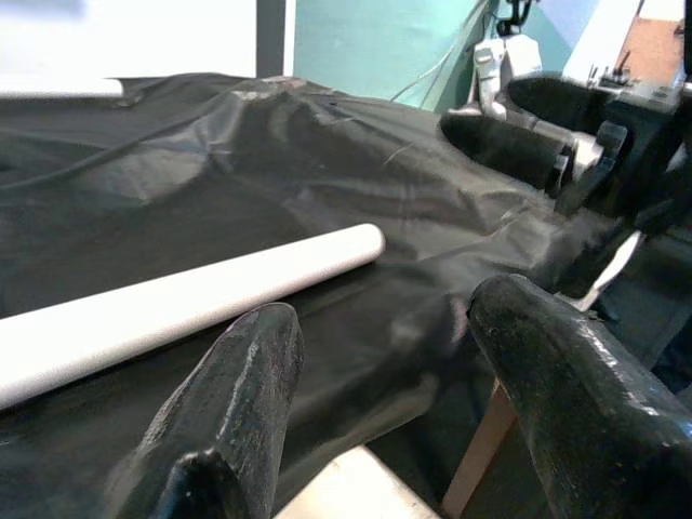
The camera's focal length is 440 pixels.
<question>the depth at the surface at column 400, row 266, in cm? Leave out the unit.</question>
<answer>28.3</answer>
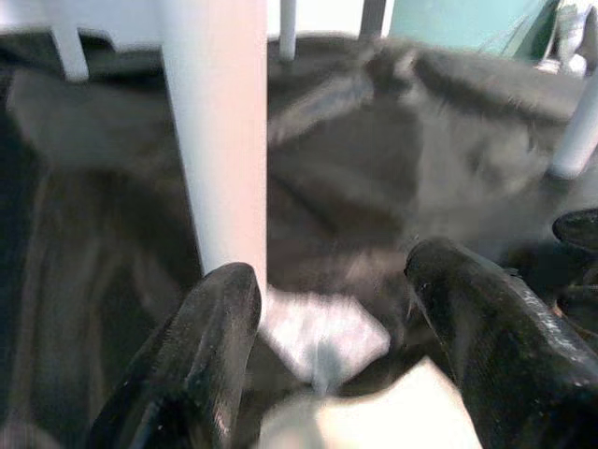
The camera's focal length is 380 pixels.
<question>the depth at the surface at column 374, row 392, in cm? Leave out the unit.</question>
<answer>17.4</answer>
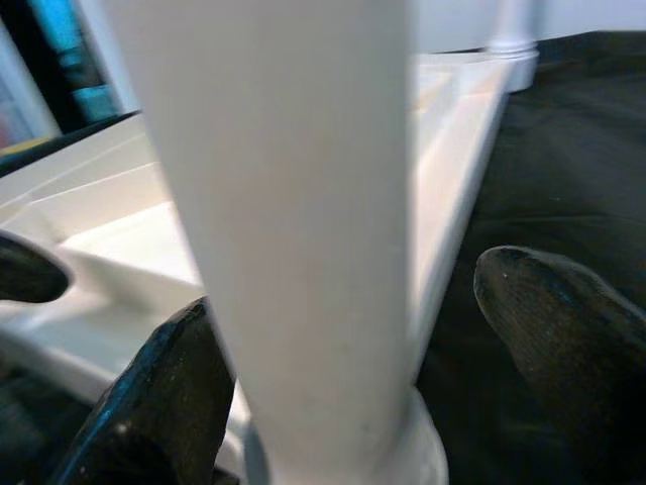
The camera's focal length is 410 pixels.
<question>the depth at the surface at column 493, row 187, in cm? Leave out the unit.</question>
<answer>30.5</answer>
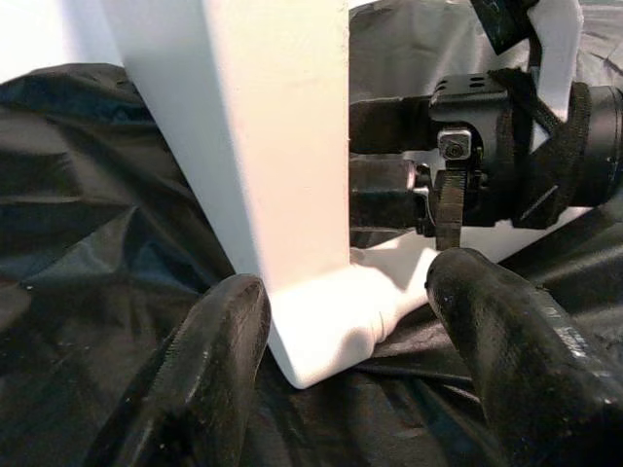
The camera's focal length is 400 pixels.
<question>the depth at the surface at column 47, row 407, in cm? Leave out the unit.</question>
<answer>16.8</answer>
